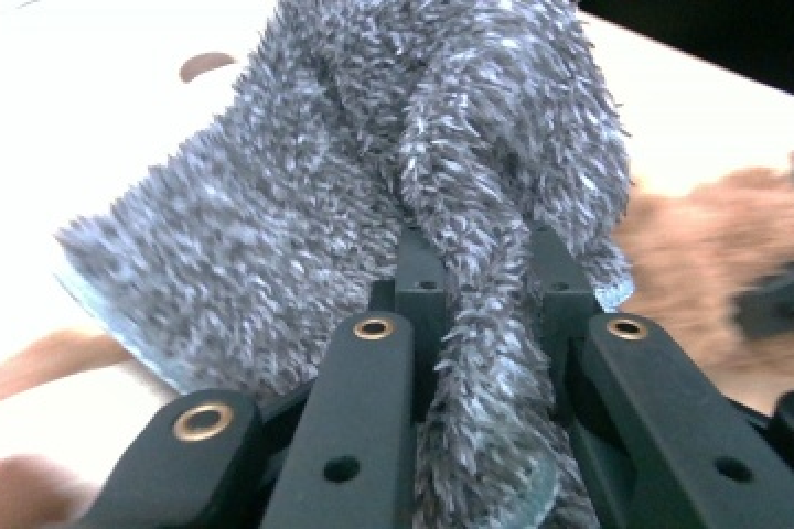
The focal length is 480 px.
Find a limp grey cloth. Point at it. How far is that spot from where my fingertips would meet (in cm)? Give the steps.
Where the fingertips would meet: pixel (464, 243), depth ≈ 10.8 cm
Limp grey cloth: pixel (417, 113), depth ≈ 11.2 cm
Forward = object depth − fingertip depth = 11.2 − 10.8 = 0.4 cm
Right of the fingertips ≈ -1.1 cm
Down from the fingertips ≈ -3.1 cm
Total distance = √(forward² + right² + down²) = √(0.4² + (-1.1)² + (-3.1)²) = 3.3 cm
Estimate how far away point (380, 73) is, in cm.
13.3
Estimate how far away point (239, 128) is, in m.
0.169
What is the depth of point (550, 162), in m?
0.118
